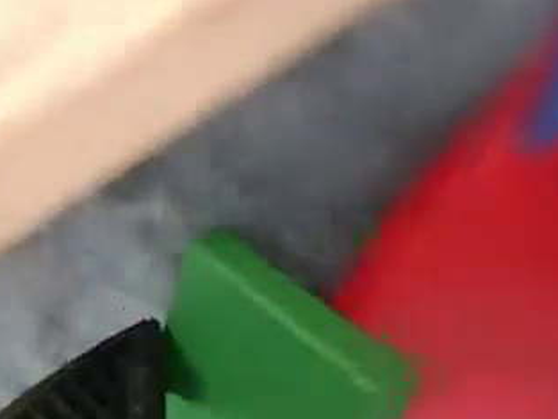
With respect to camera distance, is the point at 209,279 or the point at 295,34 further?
the point at 209,279

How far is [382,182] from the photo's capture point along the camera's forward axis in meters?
0.110

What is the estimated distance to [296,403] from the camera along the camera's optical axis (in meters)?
0.106

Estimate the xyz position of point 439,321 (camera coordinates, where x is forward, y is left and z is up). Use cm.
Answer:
(11.0, -2.2, -1.5)

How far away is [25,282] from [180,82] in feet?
0.158

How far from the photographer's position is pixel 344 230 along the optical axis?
0.114 meters

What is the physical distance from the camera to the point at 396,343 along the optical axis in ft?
0.364

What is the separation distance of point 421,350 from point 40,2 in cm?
6.8

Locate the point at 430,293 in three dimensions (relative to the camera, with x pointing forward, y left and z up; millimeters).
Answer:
(108, -20, -11)

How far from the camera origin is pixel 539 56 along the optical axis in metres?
0.098

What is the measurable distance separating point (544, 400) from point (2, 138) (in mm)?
84

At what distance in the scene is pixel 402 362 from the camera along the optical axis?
104mm

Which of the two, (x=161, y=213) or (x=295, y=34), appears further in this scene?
(x=161, y=213)

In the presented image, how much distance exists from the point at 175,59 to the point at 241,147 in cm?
2.0

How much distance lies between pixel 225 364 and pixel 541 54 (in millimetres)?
57

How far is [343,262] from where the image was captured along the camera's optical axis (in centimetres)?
11.7

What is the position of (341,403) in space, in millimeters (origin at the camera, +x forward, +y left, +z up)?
(102, -8, -25)

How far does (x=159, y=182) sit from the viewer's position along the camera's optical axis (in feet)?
0.364

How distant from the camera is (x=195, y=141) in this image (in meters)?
0.108

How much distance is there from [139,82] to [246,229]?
0.100 ft

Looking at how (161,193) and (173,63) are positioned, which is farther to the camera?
(161,193)
